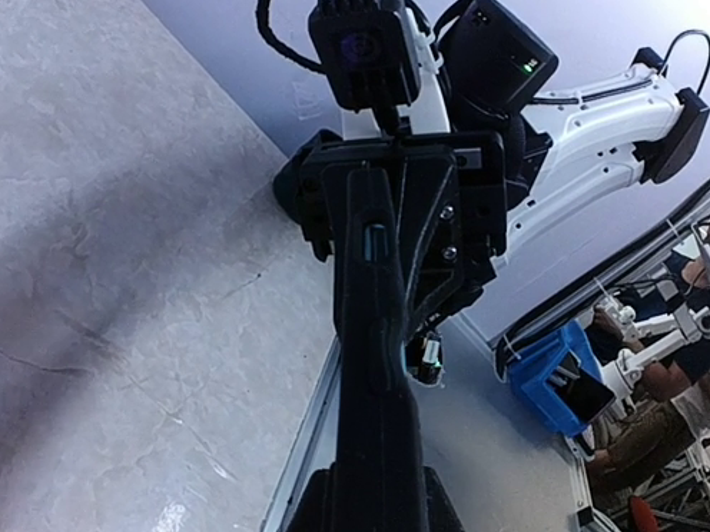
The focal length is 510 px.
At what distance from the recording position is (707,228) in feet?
2.092

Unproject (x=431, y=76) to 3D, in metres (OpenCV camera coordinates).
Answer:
(0.034, -0.083, 0.211)

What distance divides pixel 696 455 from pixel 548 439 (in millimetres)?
3142

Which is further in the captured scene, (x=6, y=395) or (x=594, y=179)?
(x=594, y=179)

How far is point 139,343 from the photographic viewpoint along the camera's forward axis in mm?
307

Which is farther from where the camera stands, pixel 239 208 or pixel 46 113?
pixel 239 208

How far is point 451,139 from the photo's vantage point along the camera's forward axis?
8.78 inches

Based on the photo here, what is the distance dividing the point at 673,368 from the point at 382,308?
155.7 centimetres

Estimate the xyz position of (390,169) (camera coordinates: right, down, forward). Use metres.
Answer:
(0.015, -0.041, 0.213)

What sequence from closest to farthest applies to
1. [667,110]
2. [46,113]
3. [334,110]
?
[46,113] < [667,110] < [334,110]

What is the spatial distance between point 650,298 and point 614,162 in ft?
1.161

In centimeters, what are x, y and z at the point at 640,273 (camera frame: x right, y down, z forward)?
(43.6, 1.7, 69.0)

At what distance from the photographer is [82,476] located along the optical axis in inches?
8.78

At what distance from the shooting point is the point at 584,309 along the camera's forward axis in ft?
2.392

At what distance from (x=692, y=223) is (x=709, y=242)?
0.051 metres

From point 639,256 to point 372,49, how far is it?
2.169 feet

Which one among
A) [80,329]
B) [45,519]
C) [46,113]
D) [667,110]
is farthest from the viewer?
[667,110]

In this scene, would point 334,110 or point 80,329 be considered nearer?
point 80,329

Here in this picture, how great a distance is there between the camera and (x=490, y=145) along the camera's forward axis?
0.219 meters

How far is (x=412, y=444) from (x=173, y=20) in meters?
0.781

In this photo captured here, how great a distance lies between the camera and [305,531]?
0.227 feet

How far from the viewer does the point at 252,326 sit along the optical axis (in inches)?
16.04

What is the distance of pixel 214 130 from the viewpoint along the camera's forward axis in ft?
1.798
